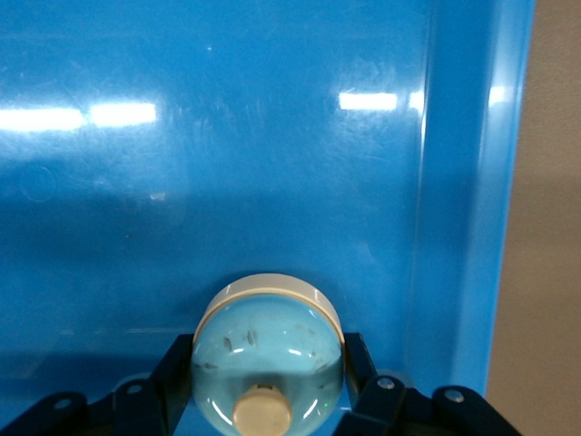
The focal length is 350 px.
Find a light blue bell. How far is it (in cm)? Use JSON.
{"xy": [267, 327], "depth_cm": 12.0}
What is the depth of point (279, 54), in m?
0.146
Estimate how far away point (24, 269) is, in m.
0.163
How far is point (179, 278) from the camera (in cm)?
16.3
